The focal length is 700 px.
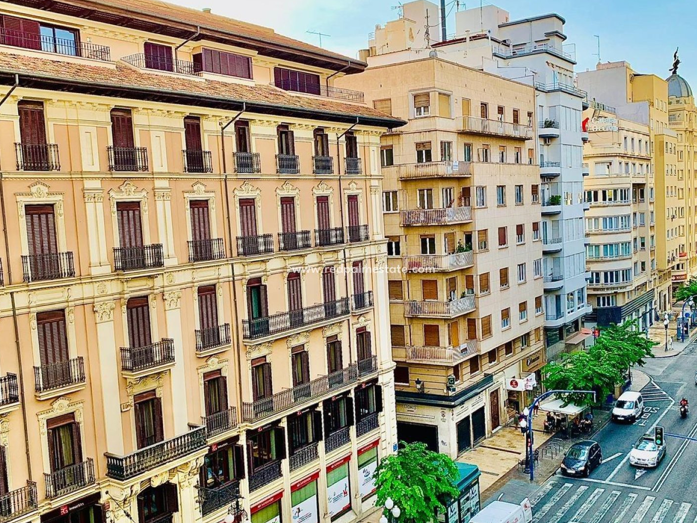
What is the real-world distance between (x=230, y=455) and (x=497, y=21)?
50.0 metres

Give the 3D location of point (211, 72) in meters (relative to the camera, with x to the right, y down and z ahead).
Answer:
(-6.17, -8.53, 31.74)

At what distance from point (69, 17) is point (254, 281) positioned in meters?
13.0

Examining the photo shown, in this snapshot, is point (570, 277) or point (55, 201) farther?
point (570, 277)

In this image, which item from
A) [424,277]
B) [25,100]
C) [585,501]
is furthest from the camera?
[424,277]

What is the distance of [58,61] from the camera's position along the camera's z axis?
83.0 feet

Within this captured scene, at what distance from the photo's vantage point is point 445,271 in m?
44.3

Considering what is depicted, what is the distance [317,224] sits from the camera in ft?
116

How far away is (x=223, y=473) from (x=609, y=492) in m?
22.2

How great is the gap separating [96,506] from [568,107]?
164 feet

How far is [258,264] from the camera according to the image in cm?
3183

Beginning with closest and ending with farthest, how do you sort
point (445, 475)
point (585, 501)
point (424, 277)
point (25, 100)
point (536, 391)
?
1. point (25, 100)
2. point (445, 475)
3. point (585, 501)
4. point (424, 277)
5. point (536, 391)

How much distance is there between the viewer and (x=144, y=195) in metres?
27.1

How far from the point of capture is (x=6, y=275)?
2271 cm

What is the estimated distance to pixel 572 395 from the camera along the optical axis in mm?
47527

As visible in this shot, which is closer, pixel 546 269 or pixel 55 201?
pixel 55 201

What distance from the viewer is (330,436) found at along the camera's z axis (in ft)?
116

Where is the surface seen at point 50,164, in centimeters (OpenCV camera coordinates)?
(-1018, -330, 2415)

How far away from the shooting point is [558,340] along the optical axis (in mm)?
61580

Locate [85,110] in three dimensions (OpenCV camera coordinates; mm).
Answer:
(-9360, -5369, 25143)

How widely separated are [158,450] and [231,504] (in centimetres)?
522

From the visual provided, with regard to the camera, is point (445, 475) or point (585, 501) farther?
point (585, 501)

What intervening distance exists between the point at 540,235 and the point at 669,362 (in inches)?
945
